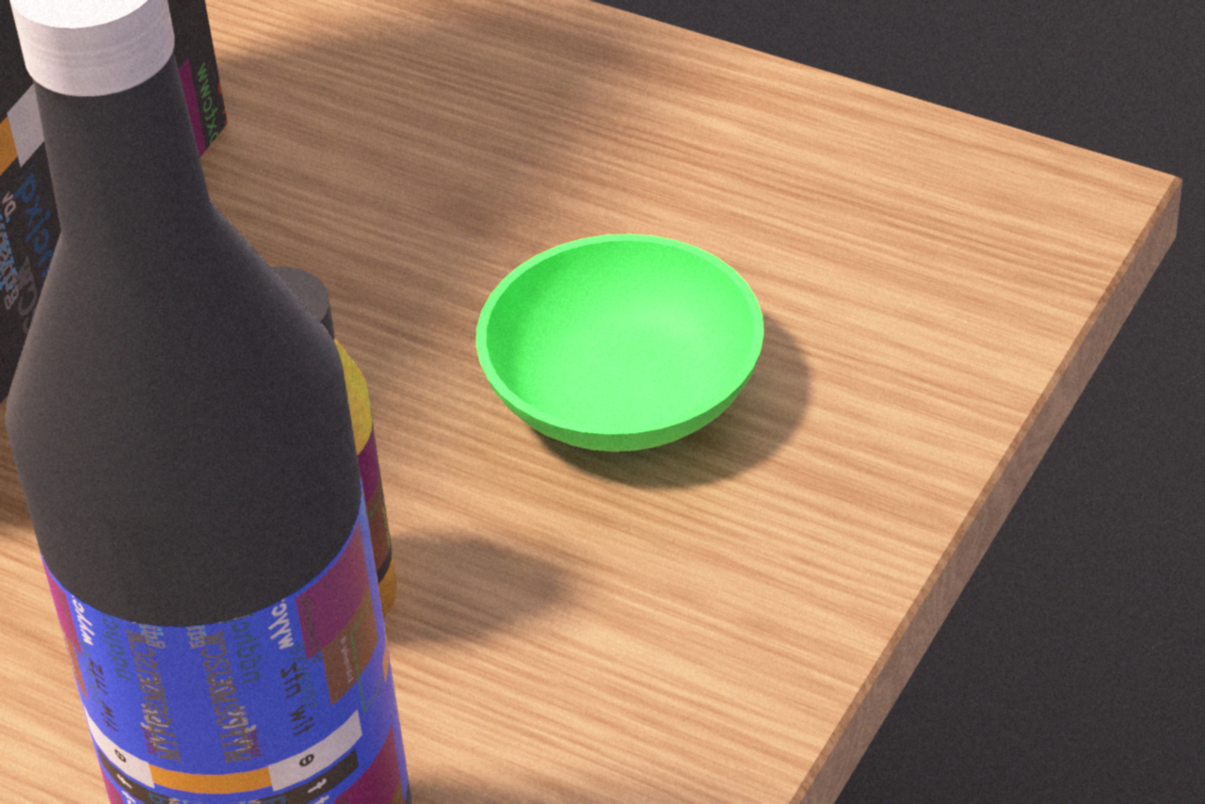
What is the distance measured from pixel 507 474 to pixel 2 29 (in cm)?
20.1

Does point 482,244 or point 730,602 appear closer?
point 730,602

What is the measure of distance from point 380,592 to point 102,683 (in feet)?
0.56

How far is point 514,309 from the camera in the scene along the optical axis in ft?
3.00

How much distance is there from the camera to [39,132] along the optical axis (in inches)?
35.36

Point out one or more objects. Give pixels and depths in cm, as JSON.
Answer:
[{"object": "bowl", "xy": [619, 341], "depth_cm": 92.1}]

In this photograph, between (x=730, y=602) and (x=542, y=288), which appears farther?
(x=542, y=288)

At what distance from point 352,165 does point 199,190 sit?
0.39m

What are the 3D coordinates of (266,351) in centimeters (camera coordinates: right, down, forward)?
(-7.2, -1.1, 62.8)

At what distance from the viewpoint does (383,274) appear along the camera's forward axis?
954mm

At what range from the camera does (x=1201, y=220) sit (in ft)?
4.60

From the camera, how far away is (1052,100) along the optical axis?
1.40 m

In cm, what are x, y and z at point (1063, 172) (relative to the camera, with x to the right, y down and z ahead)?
(15.3, -7.6, 97.3)

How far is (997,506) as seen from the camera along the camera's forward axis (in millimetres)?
889

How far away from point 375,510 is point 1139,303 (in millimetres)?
722

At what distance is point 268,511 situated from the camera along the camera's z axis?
0.64 metres

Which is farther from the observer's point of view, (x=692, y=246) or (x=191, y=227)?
(x=692, y=246)

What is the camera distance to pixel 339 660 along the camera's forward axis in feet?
2.25
